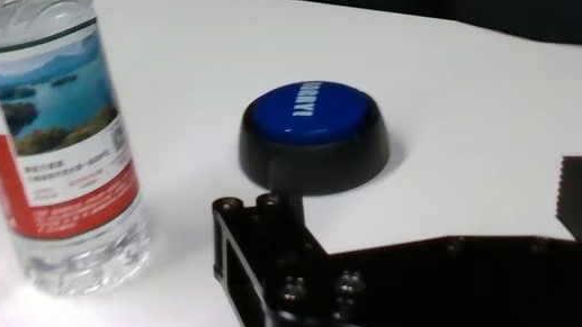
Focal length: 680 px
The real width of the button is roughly 8 cm.
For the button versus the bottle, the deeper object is the button.
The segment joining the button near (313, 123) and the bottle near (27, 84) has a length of 16 cm.
